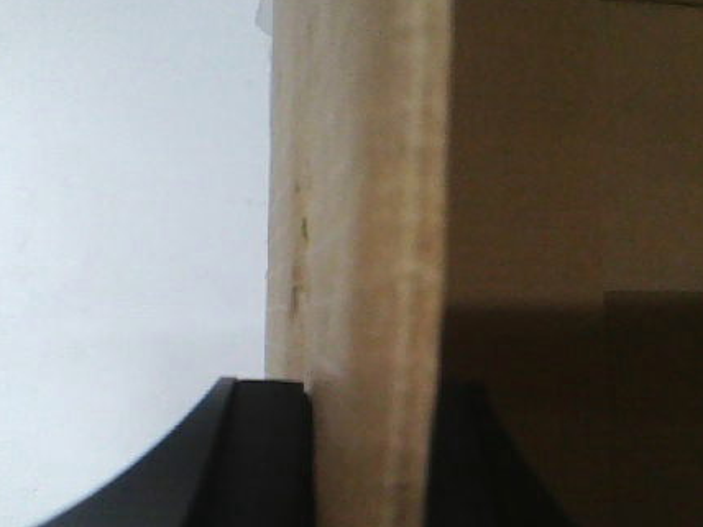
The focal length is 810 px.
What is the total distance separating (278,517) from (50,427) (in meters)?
0.335

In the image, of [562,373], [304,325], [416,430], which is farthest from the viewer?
[562,373]

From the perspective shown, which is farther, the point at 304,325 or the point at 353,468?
the point at 304,325

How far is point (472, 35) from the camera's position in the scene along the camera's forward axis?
353 mm

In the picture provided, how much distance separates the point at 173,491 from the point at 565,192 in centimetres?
30.0

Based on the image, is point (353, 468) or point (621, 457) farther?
point (621, 457)

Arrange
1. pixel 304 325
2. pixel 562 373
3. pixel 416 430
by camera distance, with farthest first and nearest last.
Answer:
pixel 562 373, pixel 304 325, pixel 416 430

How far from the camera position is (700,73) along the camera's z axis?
369mm

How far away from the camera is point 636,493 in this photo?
13.64 inches

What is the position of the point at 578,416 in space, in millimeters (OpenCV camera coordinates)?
(96, 65, 349)

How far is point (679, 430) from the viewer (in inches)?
13.97

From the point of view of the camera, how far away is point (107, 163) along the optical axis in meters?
0.406

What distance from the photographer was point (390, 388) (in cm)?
7.4

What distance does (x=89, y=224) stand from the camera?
400 mm

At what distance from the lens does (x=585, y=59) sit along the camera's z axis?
36.0 cm

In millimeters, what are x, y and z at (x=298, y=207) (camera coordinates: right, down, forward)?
(-10, -11, 157)

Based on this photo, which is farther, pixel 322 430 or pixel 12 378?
pixel 12 378

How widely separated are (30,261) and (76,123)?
0.073 meters

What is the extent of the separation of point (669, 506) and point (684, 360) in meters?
0.062

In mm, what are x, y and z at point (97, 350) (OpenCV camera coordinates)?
(-123, 42, 390)

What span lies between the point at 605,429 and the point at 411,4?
1.022ft

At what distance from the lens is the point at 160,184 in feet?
1.335
